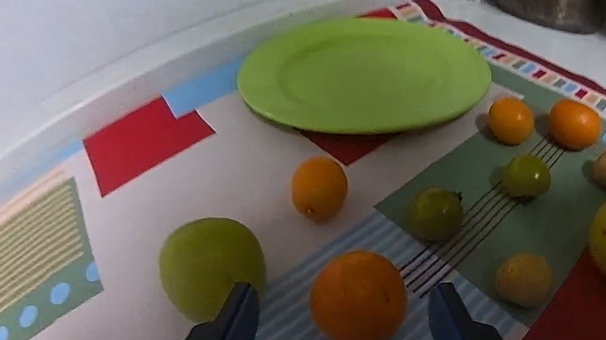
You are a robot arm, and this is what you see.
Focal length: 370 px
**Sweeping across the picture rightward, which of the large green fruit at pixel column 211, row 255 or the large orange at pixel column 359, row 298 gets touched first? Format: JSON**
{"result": "the large green fruit"}

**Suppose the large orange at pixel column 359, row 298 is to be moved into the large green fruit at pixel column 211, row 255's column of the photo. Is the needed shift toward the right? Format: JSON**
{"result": "no"}

